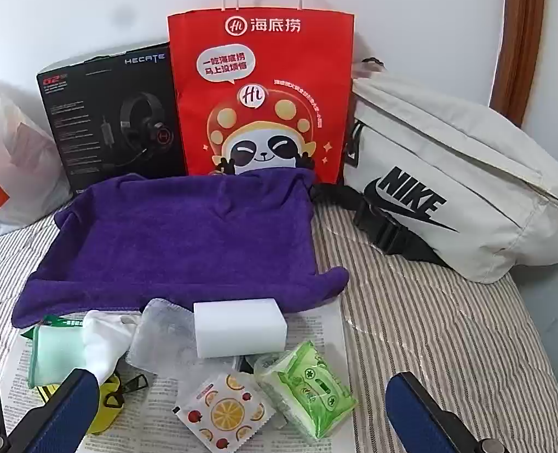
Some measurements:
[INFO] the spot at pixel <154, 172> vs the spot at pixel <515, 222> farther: The spot at pixel <154, 172>.
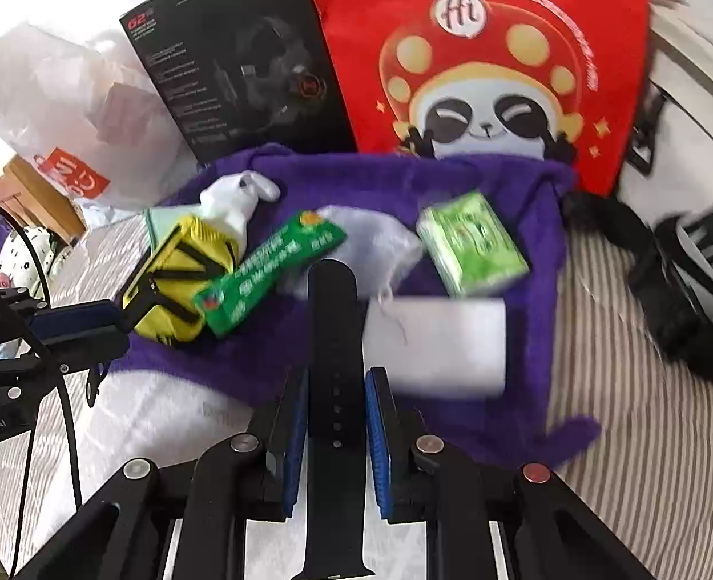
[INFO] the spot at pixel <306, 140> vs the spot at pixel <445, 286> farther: The spot at pixel <306, 140>.
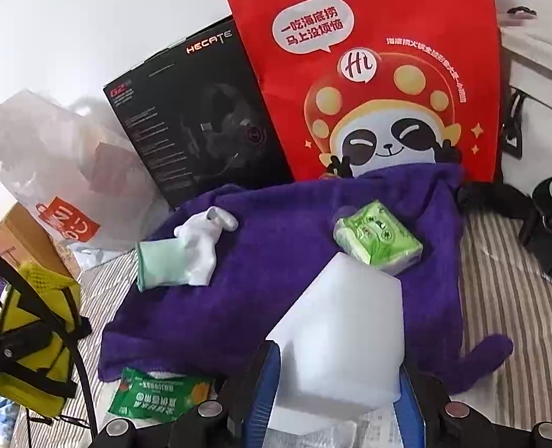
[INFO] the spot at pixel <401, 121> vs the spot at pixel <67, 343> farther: The spot at pixel <401, 121>.
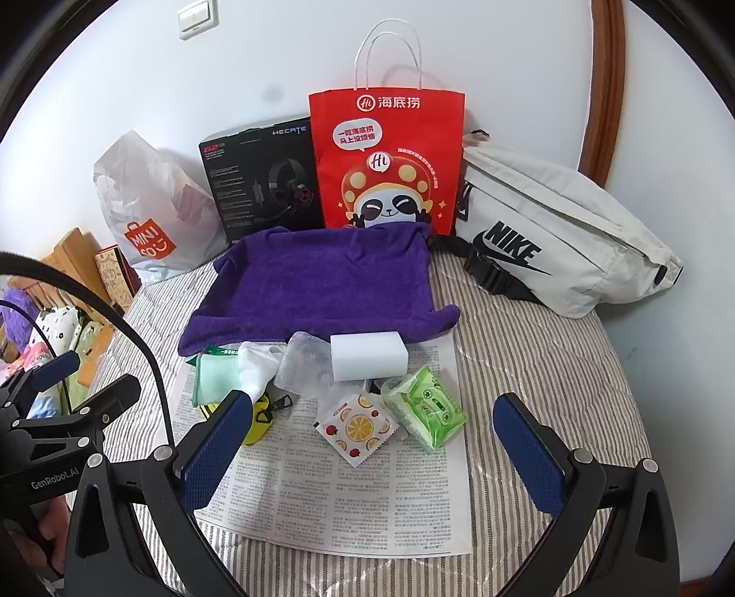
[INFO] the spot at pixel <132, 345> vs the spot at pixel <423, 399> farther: The spot at pixel <132, 345>.
